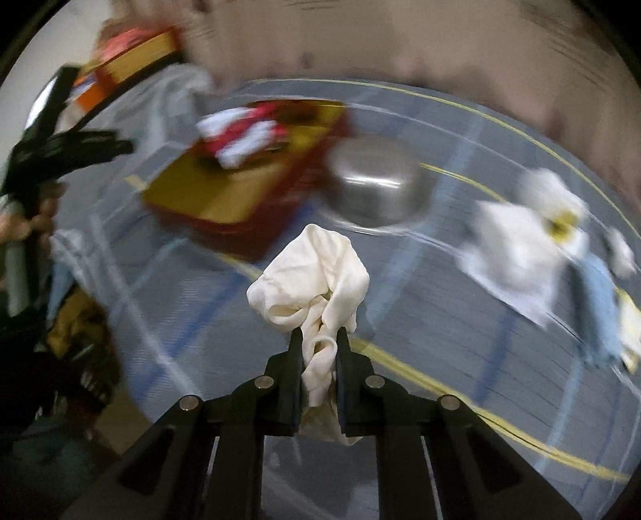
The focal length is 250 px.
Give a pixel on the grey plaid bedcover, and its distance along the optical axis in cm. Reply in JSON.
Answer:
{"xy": [421, 332], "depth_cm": 15.9}

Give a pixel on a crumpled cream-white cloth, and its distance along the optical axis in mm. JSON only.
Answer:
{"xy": [311, 280], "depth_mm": 110}

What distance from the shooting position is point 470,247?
0.186m

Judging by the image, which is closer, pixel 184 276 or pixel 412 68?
pixel 184 276

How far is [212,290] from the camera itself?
198 mm

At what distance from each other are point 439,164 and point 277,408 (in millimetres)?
295

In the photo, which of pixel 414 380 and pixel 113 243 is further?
pixel 113 243

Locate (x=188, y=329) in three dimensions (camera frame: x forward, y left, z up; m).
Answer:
(0.181, 0.110, -0.048)

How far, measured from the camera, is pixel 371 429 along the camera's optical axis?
0.208 feet

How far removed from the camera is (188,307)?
19.1cm

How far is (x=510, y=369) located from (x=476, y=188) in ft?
0.631

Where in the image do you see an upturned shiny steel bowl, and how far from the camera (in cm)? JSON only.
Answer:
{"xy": [377, 188], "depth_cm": 19.2}

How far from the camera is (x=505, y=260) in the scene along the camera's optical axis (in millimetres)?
149

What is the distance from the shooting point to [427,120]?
0.997 feet

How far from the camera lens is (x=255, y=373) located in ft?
0.520

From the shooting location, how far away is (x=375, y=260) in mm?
196

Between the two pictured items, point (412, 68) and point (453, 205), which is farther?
point (412, 68)

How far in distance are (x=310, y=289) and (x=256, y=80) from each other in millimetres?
719

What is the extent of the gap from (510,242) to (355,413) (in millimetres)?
166

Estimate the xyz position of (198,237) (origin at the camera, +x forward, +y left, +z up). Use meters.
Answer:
(0.219, 0.118, 0.033)
